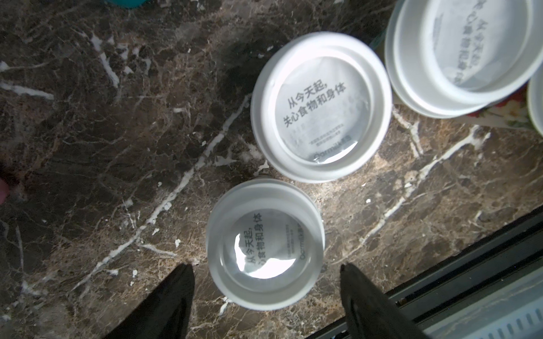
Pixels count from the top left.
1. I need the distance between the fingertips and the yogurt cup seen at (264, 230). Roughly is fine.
21mm
